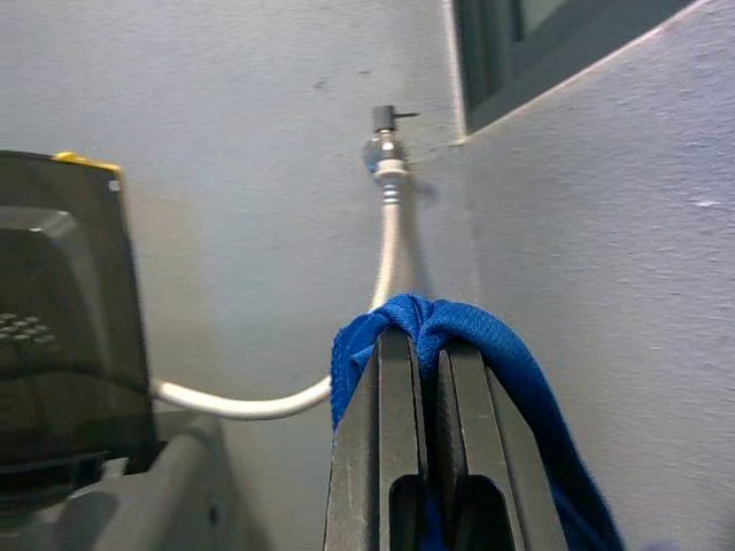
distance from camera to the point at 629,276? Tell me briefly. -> The depth of the point at 629,276 is 333mm.
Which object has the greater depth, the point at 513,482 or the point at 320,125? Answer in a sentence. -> Of the point at 513,482 and the point at 320,125, the one sitting further away is the point at 320,125.
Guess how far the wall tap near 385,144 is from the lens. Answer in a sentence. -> The wall tap near 385,144 has a depth from the camera of 556mm.
